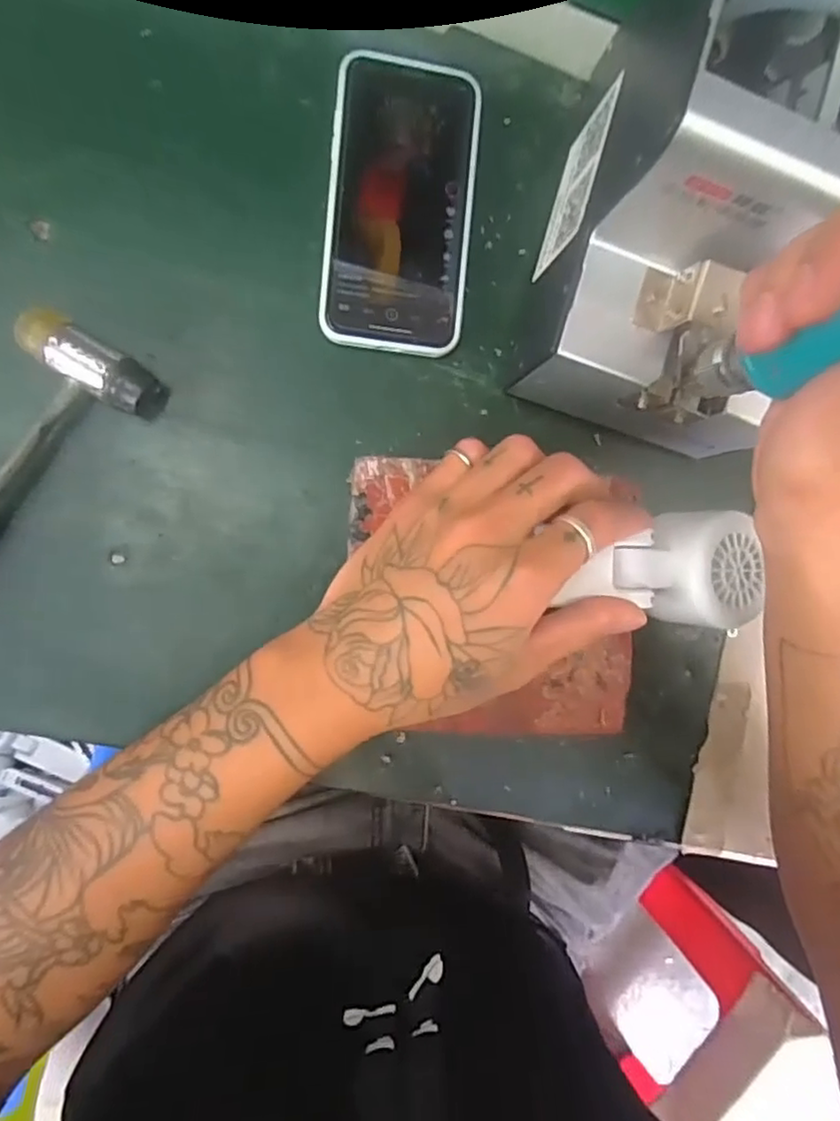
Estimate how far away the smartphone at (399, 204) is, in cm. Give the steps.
Opposite edges: (414, 59), (387, 352)
Actual span parallel to the image plane: about 15.4 cm
Span in pixels = sqrt((414 - 387)^2 + (352 - 59)^2) = 294 px
Focal length: about 640 px
Distance from the camera = focal length * actual span / span in pixels = 640 * 15.4 / 294 = 33.5 cm
